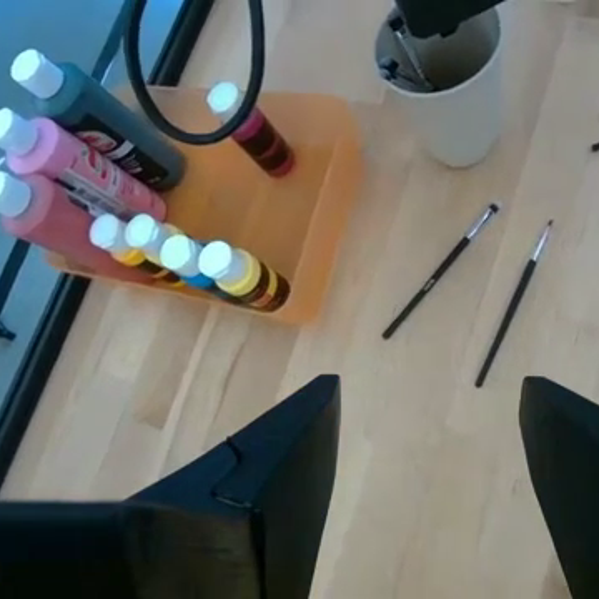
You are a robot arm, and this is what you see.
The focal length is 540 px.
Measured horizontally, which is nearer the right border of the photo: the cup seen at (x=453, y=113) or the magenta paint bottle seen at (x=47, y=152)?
the cup
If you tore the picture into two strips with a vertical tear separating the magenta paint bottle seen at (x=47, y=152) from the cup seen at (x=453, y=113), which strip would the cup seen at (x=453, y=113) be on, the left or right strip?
right
